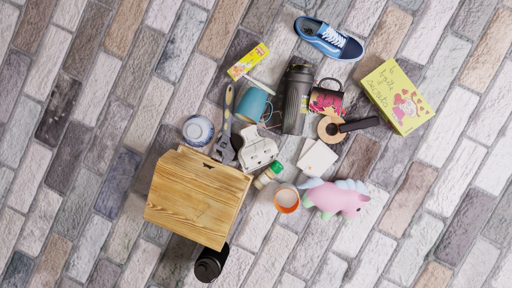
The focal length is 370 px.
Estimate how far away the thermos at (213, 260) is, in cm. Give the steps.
Edge pixels: (225, 242), (206, 283)
Physical size across the view ≈ 14.4 cm
Size in pixels = sqrt((225 - 206)^2 + (283 - 242)^2) = 45 px
Distance from the camera = focal length * physical size / size in pixels = 370 * 14.4 / 45 = 118.4 cm
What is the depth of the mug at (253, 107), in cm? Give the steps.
Edge pixels: (263, 90), (248, 122)
Physical size across the view ≈ 11.5 cm
Size in pixels = sqrt((263 - 248)^2 + (122 - 90)^2) = 35 px
Distance from the camera = focal length * physical size / size in pixels = 370 * 11.5 / 35 = 121.6 cm
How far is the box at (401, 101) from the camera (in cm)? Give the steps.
Edge pixels: (374, 69), (418, 127)
Physical size across the view ≈ 22.6 cm
Size in pixels = sqrt((418 - 374)^2 + (127 - 69)^2) = 73 px
Distance from the camera = focal length * physical size / size in pixels = 370 * 22.6 / 73 = 114.5 cm
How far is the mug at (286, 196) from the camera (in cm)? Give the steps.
Edge pixels: (286, 182), (286, 213)
Physical size across the view ≈ 10.1 cm
Size in pixels = 213 - 182 = 31 px
Distance from the camera = focal length * physical size / size in pixels = 370 * 10.1 / 31 = 120.5 cm
